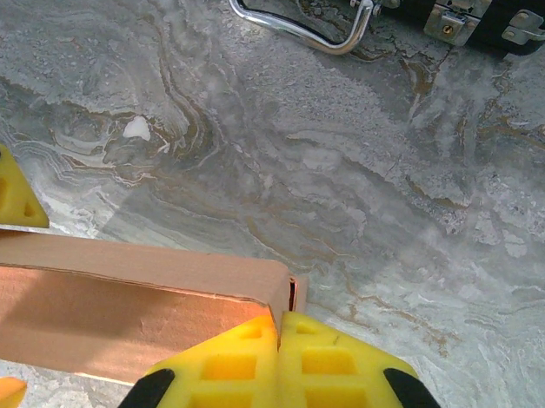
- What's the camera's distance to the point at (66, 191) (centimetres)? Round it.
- 24 cm
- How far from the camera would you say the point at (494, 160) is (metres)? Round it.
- 0.21 m
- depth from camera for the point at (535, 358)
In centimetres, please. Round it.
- 18 cm
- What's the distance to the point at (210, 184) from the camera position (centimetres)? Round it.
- 23 cm
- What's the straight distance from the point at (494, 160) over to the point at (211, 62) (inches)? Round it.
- 8 in
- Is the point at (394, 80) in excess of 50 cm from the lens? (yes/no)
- no
